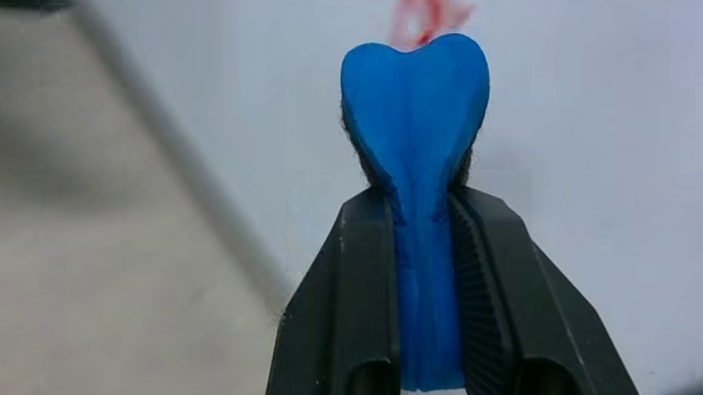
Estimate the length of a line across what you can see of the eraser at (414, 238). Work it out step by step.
Actual size: about 6.6 cm
Opposite edges: (414, 50), (414, 389)
Size in the image = 389 - 50 = 339 px
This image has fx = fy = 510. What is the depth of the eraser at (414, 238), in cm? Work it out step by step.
Distance = focal length * actual size / size in the image = 510 * 6.6 / 339 = 9.9 cm
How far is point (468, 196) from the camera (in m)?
0.085
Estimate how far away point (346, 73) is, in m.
0.103
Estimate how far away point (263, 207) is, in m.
0.198
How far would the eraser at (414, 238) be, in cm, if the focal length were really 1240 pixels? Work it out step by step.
Distance = focal length * actual size / size in the image = 1240 * 6.6 / 339 = 24.1 cm
